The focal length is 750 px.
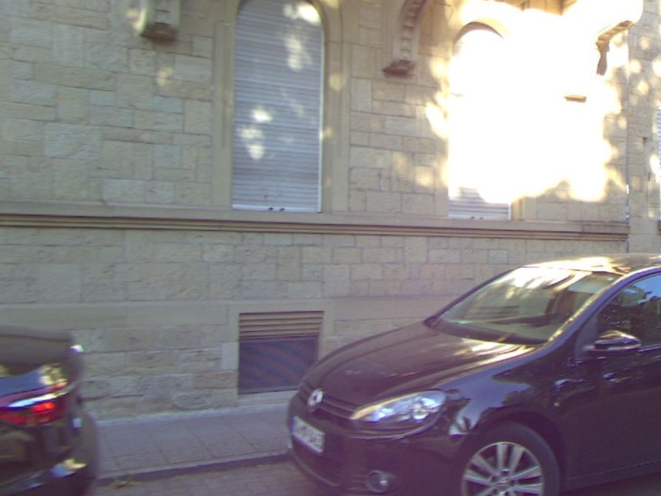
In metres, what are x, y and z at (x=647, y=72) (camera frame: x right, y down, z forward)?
(4.07, -2.18, 9.17)

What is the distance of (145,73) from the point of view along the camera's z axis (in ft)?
22.0

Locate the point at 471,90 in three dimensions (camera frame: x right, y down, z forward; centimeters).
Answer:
(154, -166, 812)

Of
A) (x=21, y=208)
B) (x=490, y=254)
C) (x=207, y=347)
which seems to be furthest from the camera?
(x=490, y=254)

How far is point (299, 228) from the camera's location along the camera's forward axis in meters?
7.20

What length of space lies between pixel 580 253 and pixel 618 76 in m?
2.14

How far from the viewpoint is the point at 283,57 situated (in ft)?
24.3

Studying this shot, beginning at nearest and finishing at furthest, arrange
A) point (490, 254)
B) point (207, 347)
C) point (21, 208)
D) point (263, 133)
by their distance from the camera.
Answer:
point (21, 208)
point (207, 347)
point (263, 133)
point (490, 254)

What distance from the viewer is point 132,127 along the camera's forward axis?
672 cm

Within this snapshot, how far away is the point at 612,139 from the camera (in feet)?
28.1

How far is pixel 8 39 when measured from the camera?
6.42m

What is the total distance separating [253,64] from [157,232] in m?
1.76

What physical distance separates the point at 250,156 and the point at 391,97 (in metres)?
1.50

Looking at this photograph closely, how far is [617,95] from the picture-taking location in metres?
8.58

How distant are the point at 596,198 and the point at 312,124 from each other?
3.48 metres

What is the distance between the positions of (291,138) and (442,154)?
1.56 meters

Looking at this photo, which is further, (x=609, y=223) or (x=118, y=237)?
(x=609, y=223)

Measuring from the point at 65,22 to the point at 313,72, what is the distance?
2190mm

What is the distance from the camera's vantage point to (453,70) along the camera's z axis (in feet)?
26.5

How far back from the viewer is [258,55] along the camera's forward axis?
7.37 metres

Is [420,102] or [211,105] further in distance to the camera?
[420,102]

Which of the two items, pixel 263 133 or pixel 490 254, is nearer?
pixel 263 133

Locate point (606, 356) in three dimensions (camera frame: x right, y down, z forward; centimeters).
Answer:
(155, 59, 409)
